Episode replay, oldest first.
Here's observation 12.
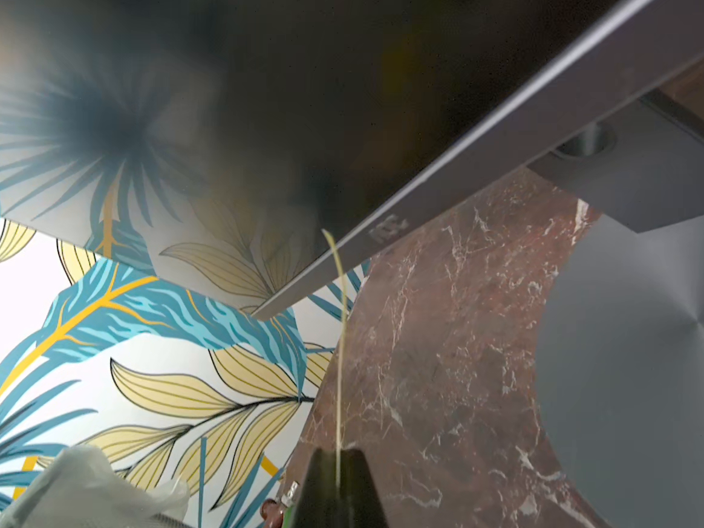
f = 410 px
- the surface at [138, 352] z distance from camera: 69.3 centimeters
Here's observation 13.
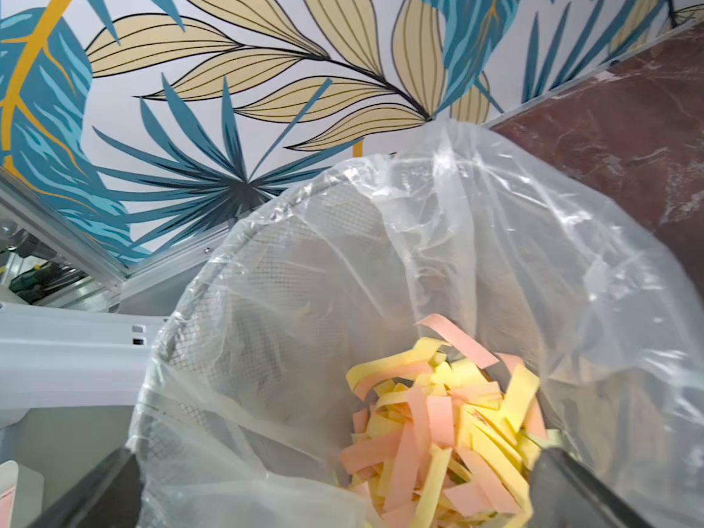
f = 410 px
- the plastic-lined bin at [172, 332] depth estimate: 21.9 centimeters
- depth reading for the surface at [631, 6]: 57.8 centimeters
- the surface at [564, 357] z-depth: 22.3 centimeters
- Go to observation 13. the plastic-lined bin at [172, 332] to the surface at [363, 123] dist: 45.8 centimeters
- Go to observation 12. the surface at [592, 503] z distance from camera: 21.7 centimeters
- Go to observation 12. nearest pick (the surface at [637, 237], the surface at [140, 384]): The surface at [637, 237]
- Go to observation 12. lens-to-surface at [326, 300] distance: 80.0 centimeters
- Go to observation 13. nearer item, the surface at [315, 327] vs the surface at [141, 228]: The surface at [315, 327]
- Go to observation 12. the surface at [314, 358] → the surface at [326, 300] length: 10.4 centimeters
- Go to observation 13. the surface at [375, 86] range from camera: 55.8 centimeters
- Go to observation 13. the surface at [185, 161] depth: 56.5 centimeters
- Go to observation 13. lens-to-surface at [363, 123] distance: 59.8 centimeters
